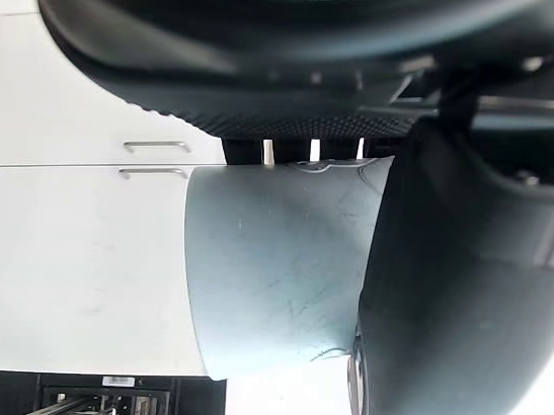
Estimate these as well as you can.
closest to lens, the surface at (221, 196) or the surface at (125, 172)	the surface at (221, 196)
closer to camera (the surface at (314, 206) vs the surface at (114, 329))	the surface at (314, 206)
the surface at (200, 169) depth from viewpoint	10.5 cm
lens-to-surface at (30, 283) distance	62.6 cm
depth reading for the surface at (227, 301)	8.1 cm
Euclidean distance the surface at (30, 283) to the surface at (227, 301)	72.9 cm
